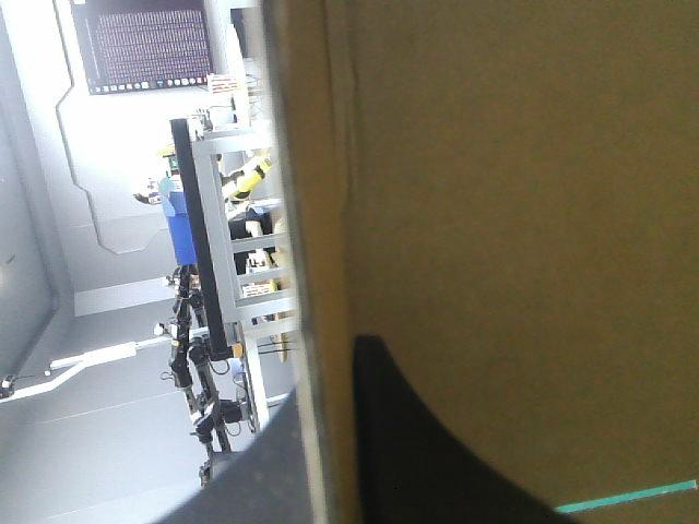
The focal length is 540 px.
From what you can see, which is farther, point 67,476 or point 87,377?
point 87,377

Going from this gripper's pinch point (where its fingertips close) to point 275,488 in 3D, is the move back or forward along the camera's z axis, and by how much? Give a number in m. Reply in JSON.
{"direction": "back", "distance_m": 0.055}

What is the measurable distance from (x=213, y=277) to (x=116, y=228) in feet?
11.127

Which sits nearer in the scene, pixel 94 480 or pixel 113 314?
pixel 94 480

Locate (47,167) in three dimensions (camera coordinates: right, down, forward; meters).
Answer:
(-2.365, -0.539, 4.338)

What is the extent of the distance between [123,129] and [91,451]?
101.57 inches

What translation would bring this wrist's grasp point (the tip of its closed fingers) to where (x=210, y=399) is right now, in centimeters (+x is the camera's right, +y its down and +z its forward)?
(-51.4, 59.2, 194.4)

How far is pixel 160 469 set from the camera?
2745 millimetres

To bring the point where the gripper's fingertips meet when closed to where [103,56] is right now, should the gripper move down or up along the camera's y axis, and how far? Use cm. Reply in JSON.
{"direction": "up", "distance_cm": 144.1}

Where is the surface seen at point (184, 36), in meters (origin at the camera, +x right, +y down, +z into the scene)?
(-1.310, -1.621, 4.430)

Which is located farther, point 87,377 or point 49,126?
point 49,126

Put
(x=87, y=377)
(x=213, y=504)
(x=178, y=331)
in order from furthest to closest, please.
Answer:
(x=87, y=377) → (x=178, y=331) → (x=213, y=504)

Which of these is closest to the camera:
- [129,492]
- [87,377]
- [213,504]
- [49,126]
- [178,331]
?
[213,504]

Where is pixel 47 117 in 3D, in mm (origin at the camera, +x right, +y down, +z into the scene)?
(-2317, -921, 4252)

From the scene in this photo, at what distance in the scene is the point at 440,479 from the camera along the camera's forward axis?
0.219 feet

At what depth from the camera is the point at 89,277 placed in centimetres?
463.5

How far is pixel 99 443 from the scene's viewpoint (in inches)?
115.79

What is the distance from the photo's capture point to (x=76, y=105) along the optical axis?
4.296 meters

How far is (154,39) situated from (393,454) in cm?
483.4

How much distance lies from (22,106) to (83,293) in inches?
62.38

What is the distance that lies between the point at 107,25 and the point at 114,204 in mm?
1412

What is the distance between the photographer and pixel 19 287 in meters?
4.099

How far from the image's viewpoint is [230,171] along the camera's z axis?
3.289m

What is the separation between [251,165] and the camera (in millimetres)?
3197

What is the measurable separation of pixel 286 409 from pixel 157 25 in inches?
190.07

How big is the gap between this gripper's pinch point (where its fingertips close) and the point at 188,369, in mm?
1917

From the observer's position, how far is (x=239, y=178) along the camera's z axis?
3.202 m
